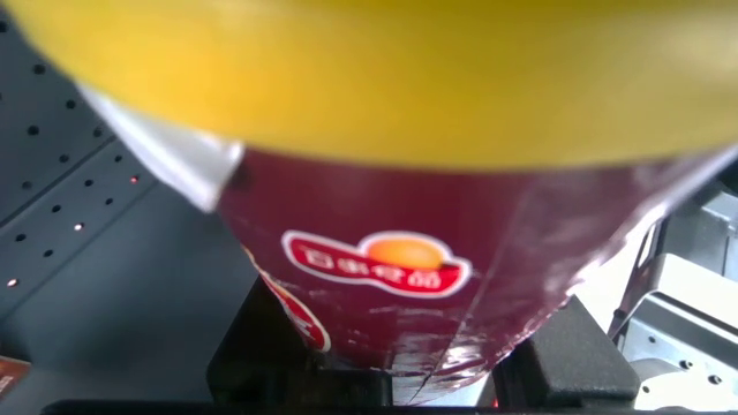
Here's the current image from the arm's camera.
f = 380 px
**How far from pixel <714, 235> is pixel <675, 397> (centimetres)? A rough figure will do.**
About 22 cm, straight-line.

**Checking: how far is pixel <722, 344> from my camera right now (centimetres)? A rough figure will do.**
It's about 40 cm away.

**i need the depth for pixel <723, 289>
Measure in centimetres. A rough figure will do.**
About 42 cm from the camera.

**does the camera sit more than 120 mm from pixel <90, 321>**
yep

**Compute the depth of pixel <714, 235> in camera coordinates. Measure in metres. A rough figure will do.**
Roughly 0.47 m from the viewpoint.

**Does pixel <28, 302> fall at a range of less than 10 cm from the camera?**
nope

